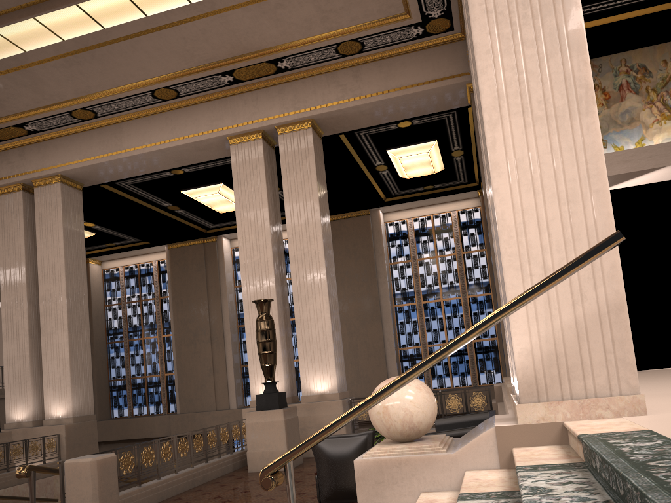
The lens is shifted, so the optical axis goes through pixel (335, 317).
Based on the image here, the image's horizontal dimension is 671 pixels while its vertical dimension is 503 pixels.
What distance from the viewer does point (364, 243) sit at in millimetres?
17629

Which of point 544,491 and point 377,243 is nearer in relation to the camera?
point 544,491

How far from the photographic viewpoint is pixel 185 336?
19027 millimetres

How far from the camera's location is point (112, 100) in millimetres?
11414

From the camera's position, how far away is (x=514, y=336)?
3696 millimetres

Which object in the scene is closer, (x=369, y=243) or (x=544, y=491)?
(x=544, y=491)

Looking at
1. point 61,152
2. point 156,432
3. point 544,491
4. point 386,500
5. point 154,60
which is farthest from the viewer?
point 156,432

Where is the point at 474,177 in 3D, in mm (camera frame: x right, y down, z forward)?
(3887, -3908, 16115)

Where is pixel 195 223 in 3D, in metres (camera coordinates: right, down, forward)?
(-4.31, -2.92, 17.78)

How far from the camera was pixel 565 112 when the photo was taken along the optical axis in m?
3.71

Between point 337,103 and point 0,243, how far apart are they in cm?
816

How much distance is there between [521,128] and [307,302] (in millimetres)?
7391

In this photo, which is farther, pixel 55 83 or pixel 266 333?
pixel 55 83

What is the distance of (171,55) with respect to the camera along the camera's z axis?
1025cm

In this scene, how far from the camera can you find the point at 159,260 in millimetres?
20238

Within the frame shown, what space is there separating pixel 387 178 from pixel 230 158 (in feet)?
15.2

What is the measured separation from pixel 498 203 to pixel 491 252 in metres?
6.50

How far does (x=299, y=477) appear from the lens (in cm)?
828

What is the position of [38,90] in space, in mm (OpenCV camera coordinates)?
(-5611, -4311, 10925)

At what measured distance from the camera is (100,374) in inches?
789

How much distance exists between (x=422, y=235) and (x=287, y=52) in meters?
8.59

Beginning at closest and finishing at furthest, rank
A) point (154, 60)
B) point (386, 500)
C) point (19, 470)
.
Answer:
1. point (386, 500)
2. point (19, 470)
3. point (154, 60)

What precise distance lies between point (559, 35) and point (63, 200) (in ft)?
38.1
